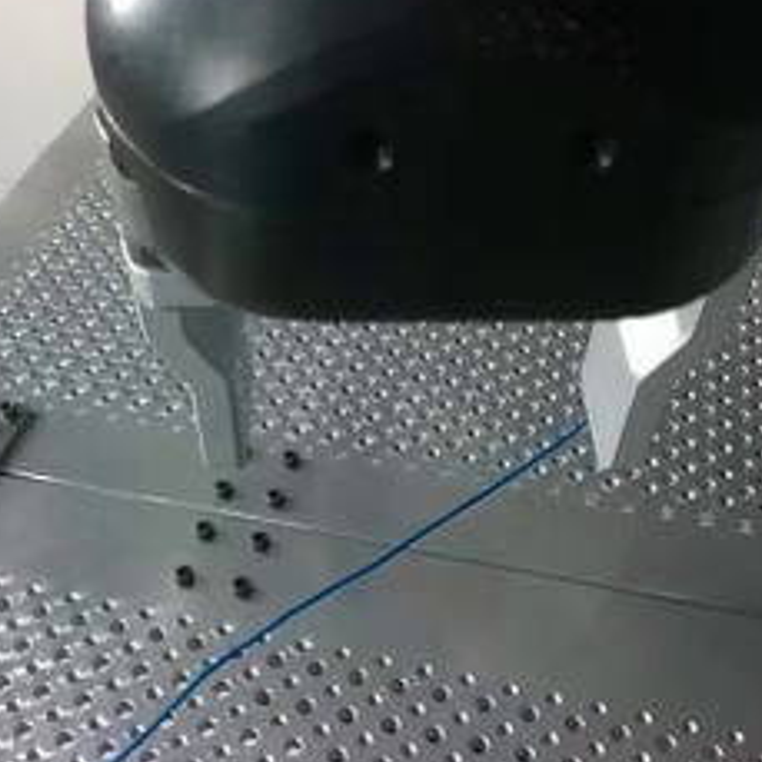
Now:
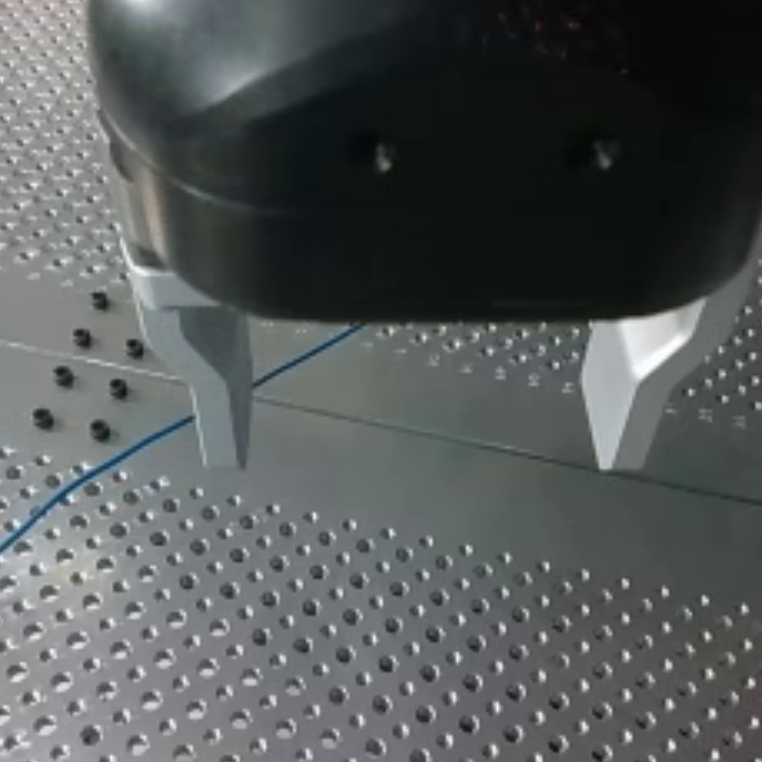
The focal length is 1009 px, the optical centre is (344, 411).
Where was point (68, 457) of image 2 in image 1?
[211, 617]
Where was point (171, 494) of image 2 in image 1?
[316, 655]
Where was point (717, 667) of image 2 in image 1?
out of view
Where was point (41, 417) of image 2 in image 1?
[183, 575]
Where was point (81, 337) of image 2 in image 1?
[223, 490]
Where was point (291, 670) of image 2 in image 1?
out of view
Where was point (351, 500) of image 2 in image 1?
[510, 661]
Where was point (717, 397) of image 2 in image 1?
out of view
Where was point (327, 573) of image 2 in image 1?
[489, 746]
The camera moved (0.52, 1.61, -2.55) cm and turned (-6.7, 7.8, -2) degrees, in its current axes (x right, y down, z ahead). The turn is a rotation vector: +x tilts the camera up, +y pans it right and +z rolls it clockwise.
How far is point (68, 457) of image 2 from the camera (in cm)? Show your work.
In image 1: (211, 617)
Lens distortion: small
Corrected for the turn = (211, 617) rotated by (6.7, -7.8, 2) degrees = (66, 493)
Disparity in y = 493 − 457 = 36 px
Pixels from centre = 493 − 411 = 82 px
Depth = (focal length × move down − pixels from centre × move ahead) ÷ disparity = (1009 × 1.61 − 82 × (-2.55)) ÷ 36 = (1624.49 − (-209.1)) ÷ 36 = 1833.59 ÷ 36 = 50.9 cm
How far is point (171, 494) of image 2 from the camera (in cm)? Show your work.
In image 1: (316, 655)
Lens distortion: small
Corrected for the turn = (316, 655) rotated by (6.7, -7.8, 2) degrees = (173, 532)
Disparity in y = 532 − 494 = 38 px
Pixels from centre = 532 − 411 = 121 px
Depth = (focal length × move down − pixels from centre × move ahead) ÷ disparity = (1009 × 1.61 − 121 × (-2.55)) ÷ 38 = (1624.49 − (-308.55)) ÷ 38 = 1933.04 ÷ 38 = 50.9 cm
